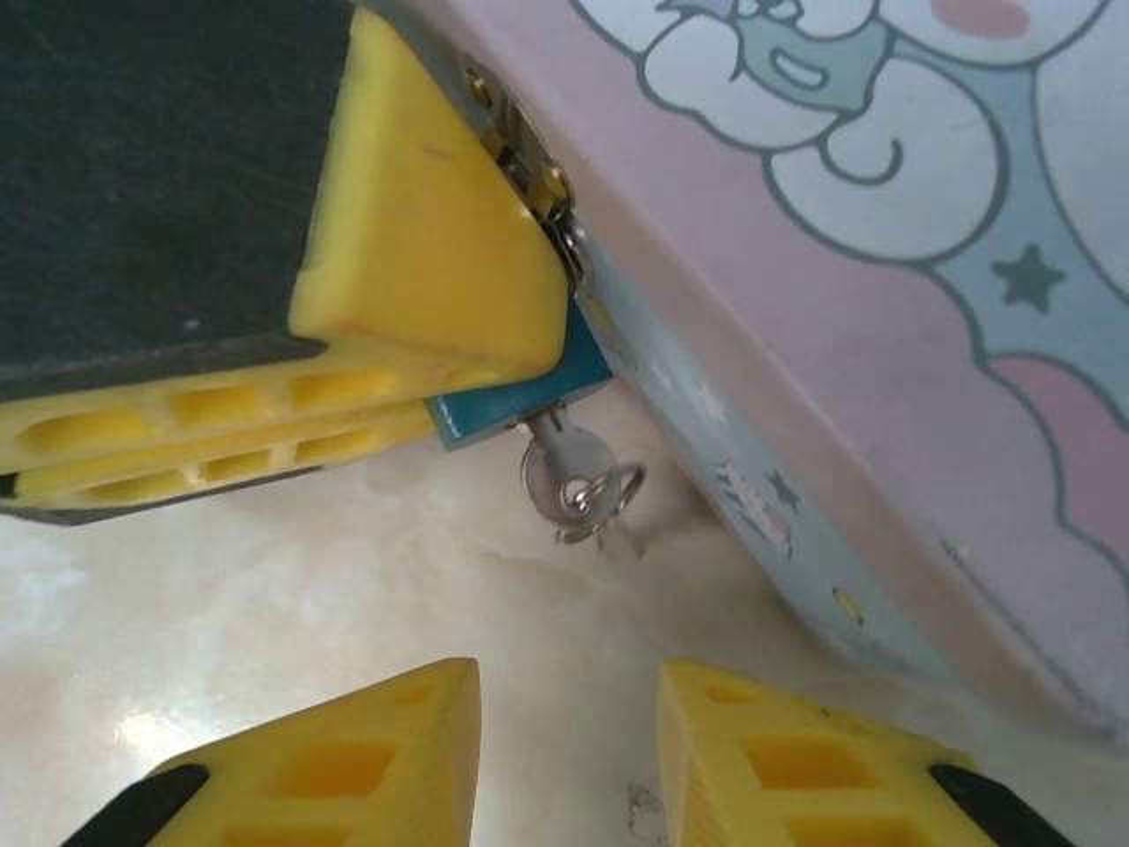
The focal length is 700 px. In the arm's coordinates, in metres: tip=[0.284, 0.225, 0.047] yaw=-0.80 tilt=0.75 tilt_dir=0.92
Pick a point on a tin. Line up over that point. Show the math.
Tin: pixel (884, 353)
Going straight down, the gripper lands at: (595, 678)
Offset right in the picture ≈ 0.032 m
Offset up in the picture ≈ 0.029 m
Picture right, in the arm's axes = (cos(yaw), sin(yaw)) = (cos(-0.80), sin(-0.80)) = (0.697, -0.717)
Picture up, in the arm's axes = (-sin(yaw), cos(yaw)) = (0.717, 0.697)
Move = offset right × picture right + offset up × picture up = 0.032 × (0.697, -0.717) + 0.029 × (0.717, 0.697) = (0.043, -0.003) m
Goal = tip + move = (0.284, 0.225) + (0.043, -0.003) = (0.327, 0.222) m
Length of the move = √(0.043² + (-0.003)²) = 0.043 m
Lined up already (within 0.02 m)? 0.043 ≥ 0.02, so no
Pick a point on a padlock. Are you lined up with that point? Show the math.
Padlock: pixel (517, 403)
Going straight down, the gripper lands at: (595, 678)
Offset right in the picture ≈ -0.003 m
Offset up in the picture ≈ 0.034 m
Picture right, in the arm's axes = (cos(yaw), sin(yaw)) = (cos(-0.80), sin(-0.80)) = (0.697, -0.717)
Picture up, in the arm's axes = (-sin(yaw), cos(yaw)) = (0.717, 0.697)
Move = offset right × picture right + offset up × picture up = -0.003 × (0.697, -0.717) + 0.034 × (0.717, 0.697) = (0.022, 0.026) m
Goal = tip + move = (0.284, 0.225) + (0.022, 0.026) = (0.306, 0.251) m
Length of the move = √(0.022² + 0.026²) = 0.034 m
Lined up (within 0.02 m)? 0.034 ≥ 0.02, so no
